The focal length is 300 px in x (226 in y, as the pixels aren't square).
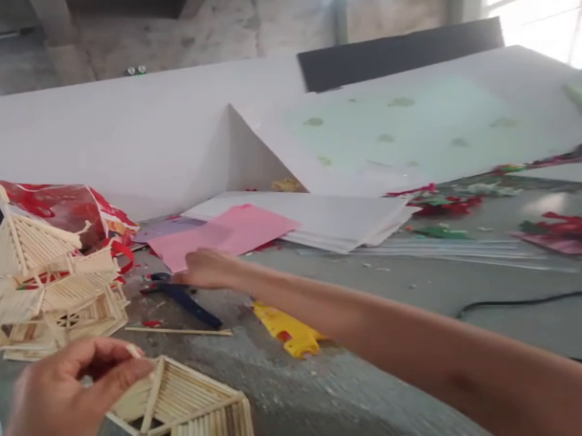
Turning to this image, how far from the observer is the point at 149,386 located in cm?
27.8

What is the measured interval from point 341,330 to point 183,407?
0.172 m

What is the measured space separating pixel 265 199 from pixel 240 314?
53.0 cm

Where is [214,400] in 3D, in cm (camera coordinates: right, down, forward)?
(-6.5, 22.7, 27.9)

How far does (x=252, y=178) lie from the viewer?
109.1 cm

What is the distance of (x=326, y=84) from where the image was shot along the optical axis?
1156mm

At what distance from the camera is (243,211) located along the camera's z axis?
2.547ft

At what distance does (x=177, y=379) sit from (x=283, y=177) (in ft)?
2.889

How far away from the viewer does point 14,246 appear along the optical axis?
266mm

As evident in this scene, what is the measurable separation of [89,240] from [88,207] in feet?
0.365

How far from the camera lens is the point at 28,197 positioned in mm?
502

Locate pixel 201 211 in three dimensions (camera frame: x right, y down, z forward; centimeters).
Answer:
(-24.3, -2.5, 87.1)

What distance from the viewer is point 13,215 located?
28.2 centimetres

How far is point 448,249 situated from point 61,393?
604 millimetres

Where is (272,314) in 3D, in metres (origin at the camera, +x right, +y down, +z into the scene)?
(-0.021, 0.157, 0.394)

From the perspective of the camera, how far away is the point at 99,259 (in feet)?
1.293

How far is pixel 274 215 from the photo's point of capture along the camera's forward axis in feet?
2.405
